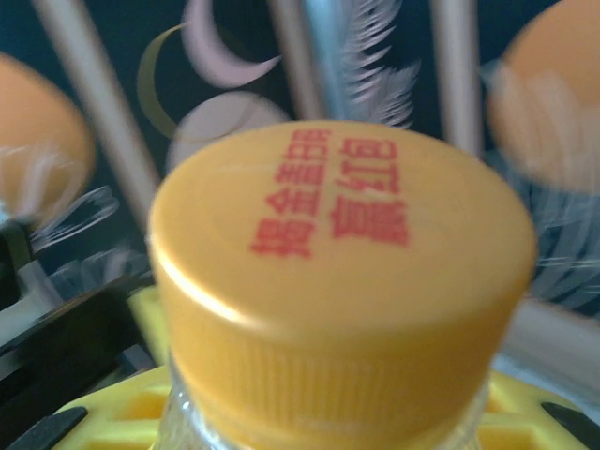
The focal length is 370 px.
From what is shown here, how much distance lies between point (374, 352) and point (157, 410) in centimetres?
4.5

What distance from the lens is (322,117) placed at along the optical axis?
0.753 meters

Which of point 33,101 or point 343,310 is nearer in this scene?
point 343,310

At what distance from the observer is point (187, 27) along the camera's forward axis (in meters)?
0.587

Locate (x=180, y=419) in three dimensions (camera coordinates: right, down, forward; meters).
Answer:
(-0.020, 0.031, 0.061)

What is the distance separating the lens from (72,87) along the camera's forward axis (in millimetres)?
532

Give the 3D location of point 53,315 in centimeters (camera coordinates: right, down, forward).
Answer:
(-12.9, 4.5, 19.3)

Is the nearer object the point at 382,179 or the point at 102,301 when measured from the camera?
the point at 382,179

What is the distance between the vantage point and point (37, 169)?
53.4cm

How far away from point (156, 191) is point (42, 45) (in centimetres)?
25.0

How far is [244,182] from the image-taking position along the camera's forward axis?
61mm

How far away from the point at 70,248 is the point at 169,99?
285 mm

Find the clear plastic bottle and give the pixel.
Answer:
(178, 433)

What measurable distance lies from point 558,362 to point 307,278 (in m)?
0.719

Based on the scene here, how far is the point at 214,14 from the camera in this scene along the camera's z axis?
0.602m

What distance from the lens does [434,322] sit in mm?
45

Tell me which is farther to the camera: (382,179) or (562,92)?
(562,92)

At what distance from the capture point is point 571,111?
1.412ft
